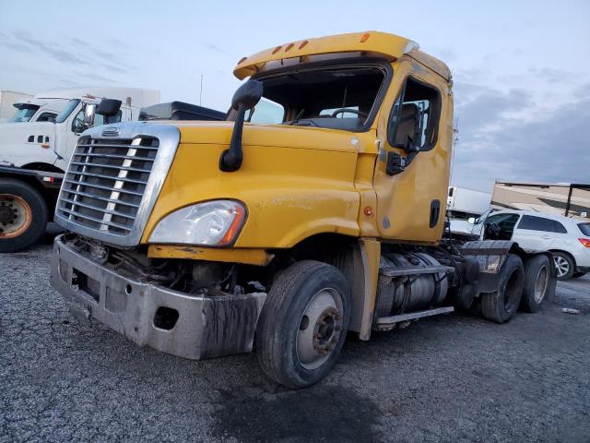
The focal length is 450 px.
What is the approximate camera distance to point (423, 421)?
3000mm

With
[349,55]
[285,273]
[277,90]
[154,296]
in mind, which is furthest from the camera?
[277,90]

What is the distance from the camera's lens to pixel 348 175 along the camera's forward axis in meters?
3.53

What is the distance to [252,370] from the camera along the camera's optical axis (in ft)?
11.3

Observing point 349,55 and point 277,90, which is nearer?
point 349,55

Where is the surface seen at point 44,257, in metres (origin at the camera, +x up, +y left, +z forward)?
(-0.51, 3.59, 6.42)

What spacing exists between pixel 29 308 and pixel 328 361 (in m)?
2.86

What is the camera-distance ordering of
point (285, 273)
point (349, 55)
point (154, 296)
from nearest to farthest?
point (154, 296)
point (285, 273)
point (349, 55)

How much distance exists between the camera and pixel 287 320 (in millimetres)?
2904

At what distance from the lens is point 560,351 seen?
16.6 feet

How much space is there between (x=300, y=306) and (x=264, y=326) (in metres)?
0.27

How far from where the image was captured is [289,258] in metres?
3.39

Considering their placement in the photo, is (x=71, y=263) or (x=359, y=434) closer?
(x=359, y=434)

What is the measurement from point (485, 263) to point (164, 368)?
436cm

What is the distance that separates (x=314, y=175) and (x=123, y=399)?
196 centimetres

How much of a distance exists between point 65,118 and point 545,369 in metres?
8.93

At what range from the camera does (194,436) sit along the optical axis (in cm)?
251

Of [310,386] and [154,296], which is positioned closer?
[154,296]

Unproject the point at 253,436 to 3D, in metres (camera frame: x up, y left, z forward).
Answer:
(-1.23, 0.24, 2.57)

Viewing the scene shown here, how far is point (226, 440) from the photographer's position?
2.49 meters

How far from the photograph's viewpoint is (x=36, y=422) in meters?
2.43

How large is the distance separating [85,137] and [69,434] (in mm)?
2140

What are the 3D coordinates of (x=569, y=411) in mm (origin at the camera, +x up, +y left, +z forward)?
(-1455, -2106, 3434)
